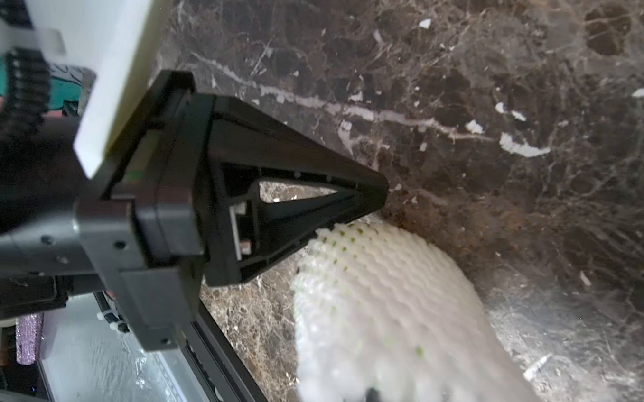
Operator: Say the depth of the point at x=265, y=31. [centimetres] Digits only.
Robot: 25
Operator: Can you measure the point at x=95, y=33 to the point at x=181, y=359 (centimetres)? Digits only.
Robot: 32
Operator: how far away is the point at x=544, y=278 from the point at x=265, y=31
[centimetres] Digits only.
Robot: 24
